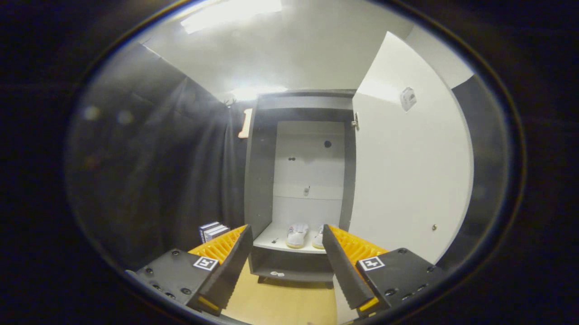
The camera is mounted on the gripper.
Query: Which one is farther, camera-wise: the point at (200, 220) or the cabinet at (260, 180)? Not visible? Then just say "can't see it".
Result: The point at (200, 220).
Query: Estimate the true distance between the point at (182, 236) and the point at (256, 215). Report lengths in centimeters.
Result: About 64.0 centimeters.
